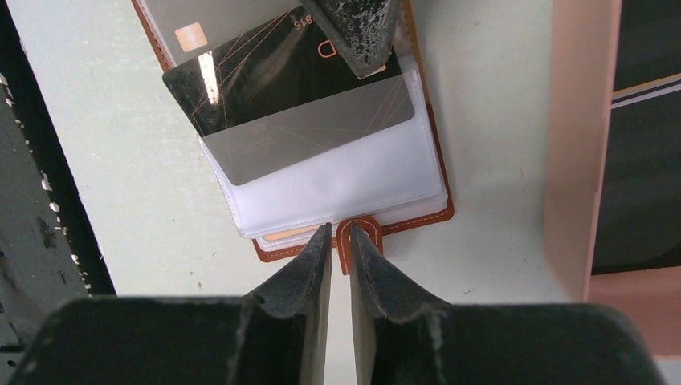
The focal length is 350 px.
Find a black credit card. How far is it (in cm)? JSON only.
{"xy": [275, 100], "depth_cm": 13.6}
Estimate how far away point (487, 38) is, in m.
0.14
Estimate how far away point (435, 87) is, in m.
0.15
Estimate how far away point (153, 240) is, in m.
0.19
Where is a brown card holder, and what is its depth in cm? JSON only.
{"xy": [443, 216], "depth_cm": 17.2}
